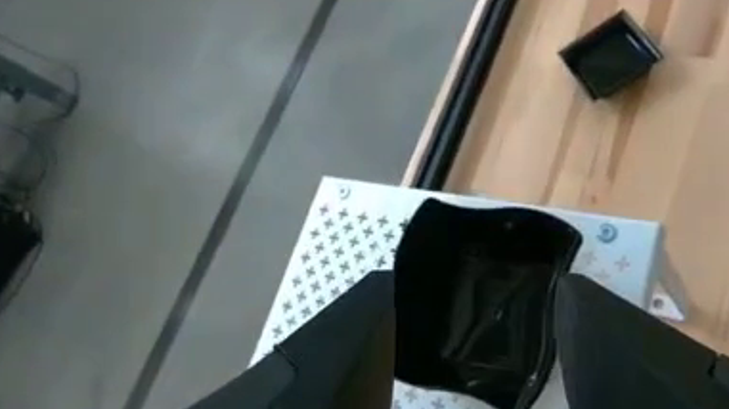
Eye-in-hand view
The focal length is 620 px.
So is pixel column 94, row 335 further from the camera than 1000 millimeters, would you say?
Yes
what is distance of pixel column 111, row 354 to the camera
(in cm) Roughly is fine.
207 centimeters
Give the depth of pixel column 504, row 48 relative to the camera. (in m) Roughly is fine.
0.55 meters
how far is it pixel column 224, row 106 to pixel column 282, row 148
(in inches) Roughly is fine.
15 inches
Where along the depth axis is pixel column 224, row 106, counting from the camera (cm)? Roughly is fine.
226 centimeters
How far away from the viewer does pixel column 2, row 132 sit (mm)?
3159 millimeters
